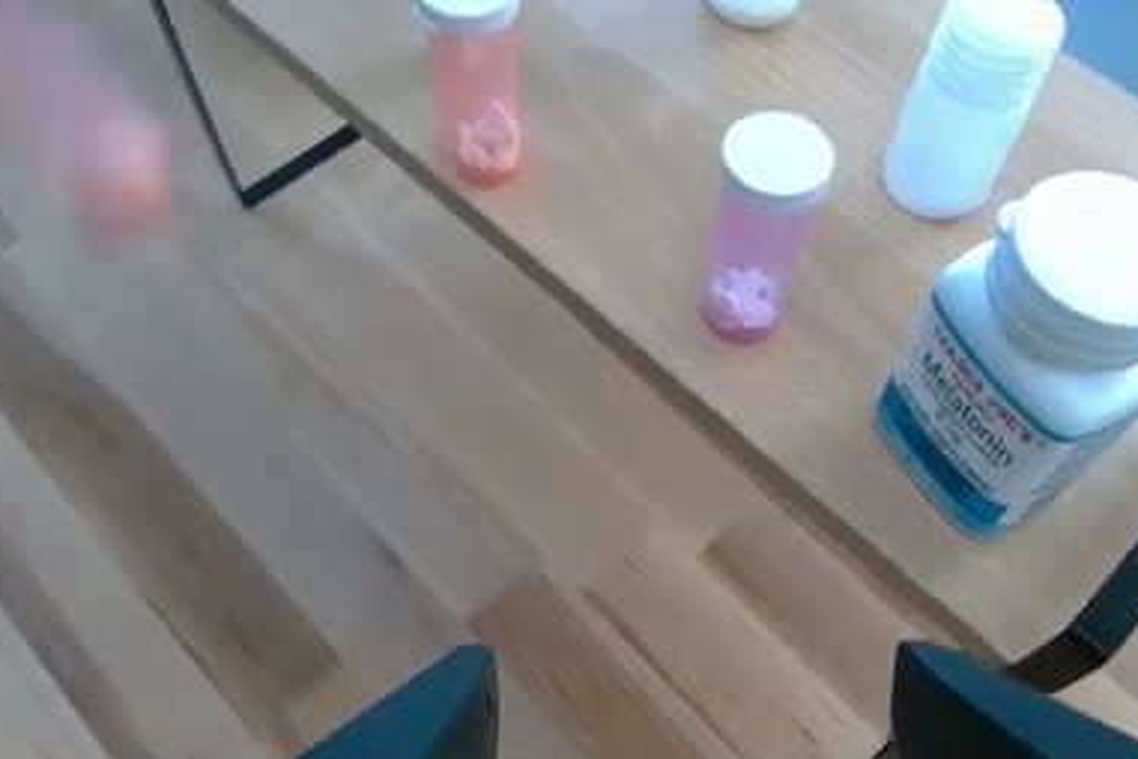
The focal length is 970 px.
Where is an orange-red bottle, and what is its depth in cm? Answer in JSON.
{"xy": [473, 85], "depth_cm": 26.9}
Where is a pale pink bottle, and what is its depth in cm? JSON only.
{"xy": [760, 222], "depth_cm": 23.2}
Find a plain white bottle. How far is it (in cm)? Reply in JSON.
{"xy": [969, 88], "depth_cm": 25.8}
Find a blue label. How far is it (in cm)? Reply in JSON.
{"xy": [987, 419], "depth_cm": 21.9}
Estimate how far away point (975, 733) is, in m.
0.09
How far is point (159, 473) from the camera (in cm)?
41.3
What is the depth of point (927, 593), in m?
0.25
